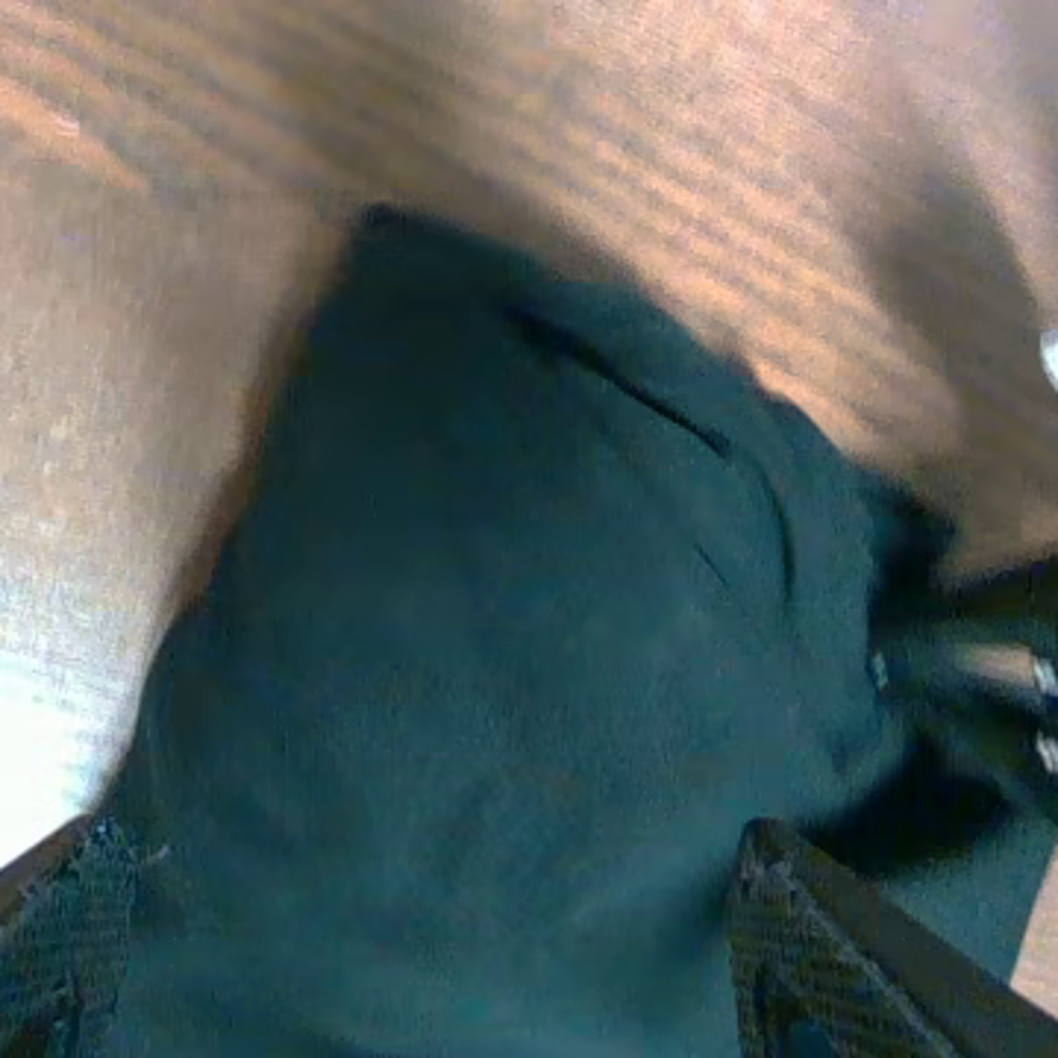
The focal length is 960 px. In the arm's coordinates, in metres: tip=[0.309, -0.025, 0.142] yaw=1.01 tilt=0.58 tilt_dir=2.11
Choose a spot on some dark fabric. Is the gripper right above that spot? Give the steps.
Dark fabric: pixel (509, 665)
Going straight down, the gripper lands at: (241, 698)
Error right in the image ≈ 0.068 m
Error up in the image ≈ 0.008 m
Image right, in the arm's axes = (cos(yaw), sin(yaw)) = (cos(1.01), sin(1.01)) = (0.532, 0.847)
Image up, in the arm's axes = (-sin(yaw), cos(yaw)) = (-0.847, 0.532)
Move = error right · image right + error up · image up = 0.068 · (0.532, 0.847) + 0.008 · (-0.847, 0.532) = (0.029, 0.062) m
Goal = tip + move = (0.309, -0.025) + (0.029, 0.062) = (0.338, 0.037) m
Distance to move = √(0.029² + 0.062²) = 0.068 m
Lined up (within 0.02 m)? 0.068 ≥ 0.02, so no
